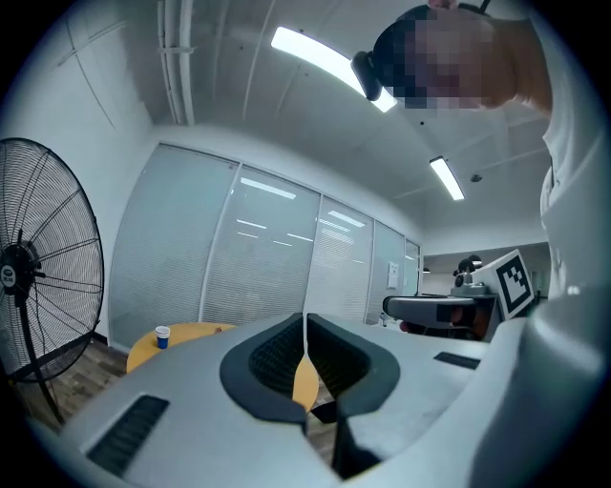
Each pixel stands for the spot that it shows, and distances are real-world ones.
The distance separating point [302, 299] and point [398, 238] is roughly 2.4 metres.
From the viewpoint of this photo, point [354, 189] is 2.3 metres away.
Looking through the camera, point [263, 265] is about 1.5 metres away.
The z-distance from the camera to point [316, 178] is 2.0 metres.
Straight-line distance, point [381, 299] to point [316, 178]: 2.3 metres.
